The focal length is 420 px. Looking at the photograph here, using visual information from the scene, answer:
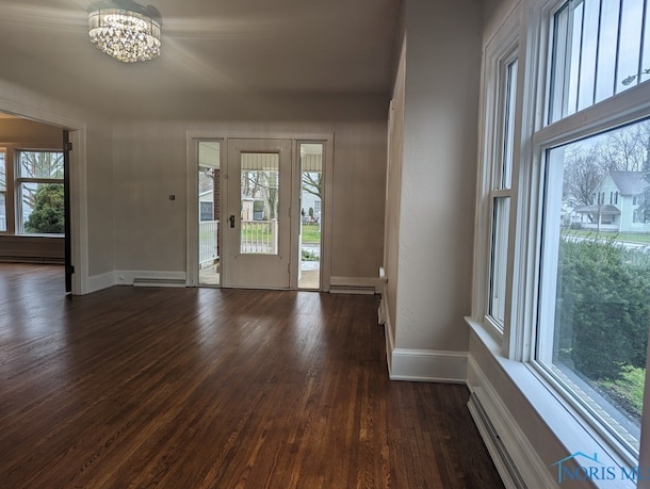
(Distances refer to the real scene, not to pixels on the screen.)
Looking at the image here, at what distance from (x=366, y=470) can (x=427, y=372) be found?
110 centimetres

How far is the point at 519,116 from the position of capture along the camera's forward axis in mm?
1916

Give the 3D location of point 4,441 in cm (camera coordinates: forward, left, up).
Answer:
(203, 155, -96)

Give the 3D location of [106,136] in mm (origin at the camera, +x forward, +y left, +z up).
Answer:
(5826, 3042, 1495)

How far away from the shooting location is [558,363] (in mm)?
1694

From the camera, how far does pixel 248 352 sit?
3346 millimetres

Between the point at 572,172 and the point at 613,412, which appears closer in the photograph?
the point at 613,412

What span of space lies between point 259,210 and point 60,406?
12.6ft

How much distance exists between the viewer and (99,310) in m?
4.63

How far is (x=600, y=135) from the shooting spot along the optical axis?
139 cm

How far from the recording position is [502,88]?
240 cm

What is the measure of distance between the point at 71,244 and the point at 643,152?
5.91 m

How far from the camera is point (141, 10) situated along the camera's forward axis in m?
3.07

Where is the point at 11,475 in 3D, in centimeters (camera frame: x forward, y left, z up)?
(177, 133, -98)

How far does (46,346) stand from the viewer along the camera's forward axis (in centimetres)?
341

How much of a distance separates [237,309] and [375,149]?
9.20 feet

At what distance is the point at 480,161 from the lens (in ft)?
8.50

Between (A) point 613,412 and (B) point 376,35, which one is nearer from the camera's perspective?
(A) point 613,412

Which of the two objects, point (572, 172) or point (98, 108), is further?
point (98, 108)

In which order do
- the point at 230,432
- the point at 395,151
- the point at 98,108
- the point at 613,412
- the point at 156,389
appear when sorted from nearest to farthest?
the point at 613,412, the point at 230,432, the point at 156,389, the point at 395,151, the point at 98,108

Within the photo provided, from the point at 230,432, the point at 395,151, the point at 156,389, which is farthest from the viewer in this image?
the point at 395,151

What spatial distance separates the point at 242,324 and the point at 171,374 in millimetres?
1314

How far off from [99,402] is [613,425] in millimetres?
2530
